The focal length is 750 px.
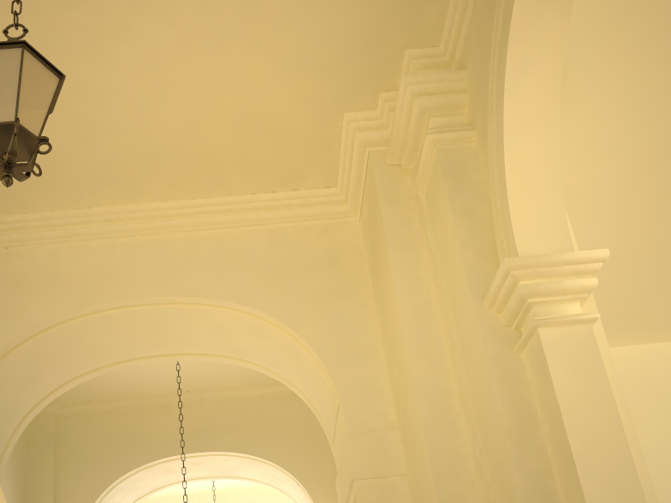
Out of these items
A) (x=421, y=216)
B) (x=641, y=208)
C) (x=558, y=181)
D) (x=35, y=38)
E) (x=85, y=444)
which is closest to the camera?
(x=558, y=181)

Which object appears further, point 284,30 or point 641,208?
point 641,208

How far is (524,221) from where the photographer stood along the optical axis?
5.14 m

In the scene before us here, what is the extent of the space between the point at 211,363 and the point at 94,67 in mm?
5371

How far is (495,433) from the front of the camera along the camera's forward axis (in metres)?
4.95

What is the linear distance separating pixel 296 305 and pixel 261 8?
2620 millimetres

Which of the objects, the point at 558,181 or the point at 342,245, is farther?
the point at 342,245

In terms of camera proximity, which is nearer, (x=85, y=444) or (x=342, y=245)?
(x=342, y=245)

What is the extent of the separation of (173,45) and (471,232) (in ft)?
8.94

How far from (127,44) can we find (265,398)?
21.8 feet

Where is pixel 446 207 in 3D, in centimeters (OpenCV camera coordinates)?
(83, -32, 588)

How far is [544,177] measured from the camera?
5233mm

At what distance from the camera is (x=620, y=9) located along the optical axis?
6718 mm

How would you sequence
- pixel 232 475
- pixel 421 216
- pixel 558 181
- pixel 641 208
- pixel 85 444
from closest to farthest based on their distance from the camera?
pixel 558 181
pixel 421 216
pixel 641 208
pixel 85 444
pixel 232 475

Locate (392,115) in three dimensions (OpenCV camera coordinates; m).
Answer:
(0.49, -1.15, 6.88)

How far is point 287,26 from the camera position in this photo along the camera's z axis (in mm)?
6202

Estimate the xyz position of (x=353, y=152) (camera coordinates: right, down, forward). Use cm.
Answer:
(16, -89, 729)

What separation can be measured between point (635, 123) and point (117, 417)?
8.03 m

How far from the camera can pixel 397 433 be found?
6541 mm

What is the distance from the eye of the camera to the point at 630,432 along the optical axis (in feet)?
15.8

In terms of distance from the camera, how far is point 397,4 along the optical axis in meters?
6.20

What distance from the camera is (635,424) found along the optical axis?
456 inches

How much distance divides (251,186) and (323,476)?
511 cm
